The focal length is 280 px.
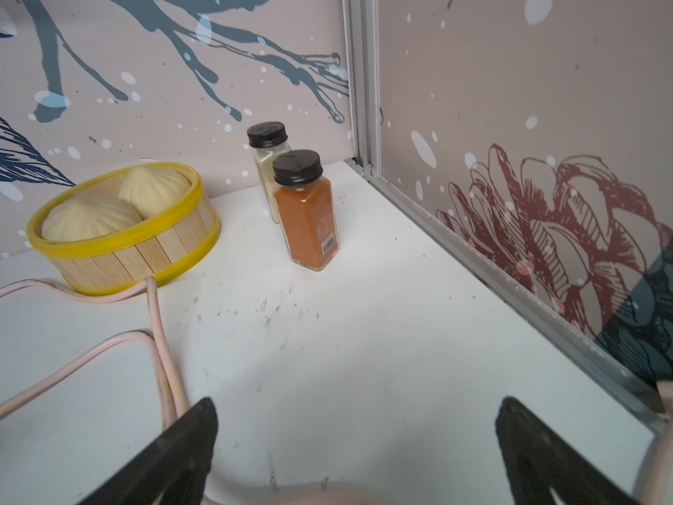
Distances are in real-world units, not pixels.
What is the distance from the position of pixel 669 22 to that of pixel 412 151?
0.945 feet

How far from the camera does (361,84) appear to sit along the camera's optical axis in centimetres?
46.8

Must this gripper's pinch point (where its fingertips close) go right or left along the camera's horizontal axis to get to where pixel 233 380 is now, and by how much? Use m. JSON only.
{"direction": "left", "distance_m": 0.086}

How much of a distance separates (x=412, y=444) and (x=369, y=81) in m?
0.469

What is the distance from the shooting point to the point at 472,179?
0.337 meters

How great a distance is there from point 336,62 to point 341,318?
1.381ft

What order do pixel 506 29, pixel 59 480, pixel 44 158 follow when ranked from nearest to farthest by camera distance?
pixel 59 480
pixel 506 29
pixel 44 158

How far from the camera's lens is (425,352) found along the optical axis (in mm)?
223

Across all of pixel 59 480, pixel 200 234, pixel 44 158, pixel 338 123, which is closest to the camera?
pixel 59 480

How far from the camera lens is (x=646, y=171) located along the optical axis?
0.187 meters

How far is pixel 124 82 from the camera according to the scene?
1.285 ft

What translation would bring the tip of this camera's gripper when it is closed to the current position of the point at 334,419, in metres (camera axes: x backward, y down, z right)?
(-0.101, 0.057, -0.008)

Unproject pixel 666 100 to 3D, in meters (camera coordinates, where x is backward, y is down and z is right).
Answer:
(-0.168, -0.092, 0.214)

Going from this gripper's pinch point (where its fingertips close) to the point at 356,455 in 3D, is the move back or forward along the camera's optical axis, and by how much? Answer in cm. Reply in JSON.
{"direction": "forward", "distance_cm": 8.4}

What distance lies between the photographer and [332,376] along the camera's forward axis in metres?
0.219

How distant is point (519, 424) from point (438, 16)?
14.82 inches

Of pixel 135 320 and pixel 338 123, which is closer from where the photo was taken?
pixel 135 320

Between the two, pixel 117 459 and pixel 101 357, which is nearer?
pixel 117 459

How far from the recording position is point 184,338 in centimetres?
26.1

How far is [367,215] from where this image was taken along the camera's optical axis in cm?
36.7

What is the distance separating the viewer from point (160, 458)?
0.073 metres

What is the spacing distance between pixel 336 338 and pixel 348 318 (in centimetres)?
2.2

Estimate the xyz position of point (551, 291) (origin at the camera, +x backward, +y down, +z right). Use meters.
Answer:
(-0.287, 0.039, 0.230)

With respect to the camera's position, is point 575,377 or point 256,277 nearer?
point 575,377

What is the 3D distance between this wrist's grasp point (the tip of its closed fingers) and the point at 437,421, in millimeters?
123

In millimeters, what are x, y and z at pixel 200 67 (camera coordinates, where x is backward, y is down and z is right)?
(-413, -245, -192)

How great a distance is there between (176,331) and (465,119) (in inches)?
14.42
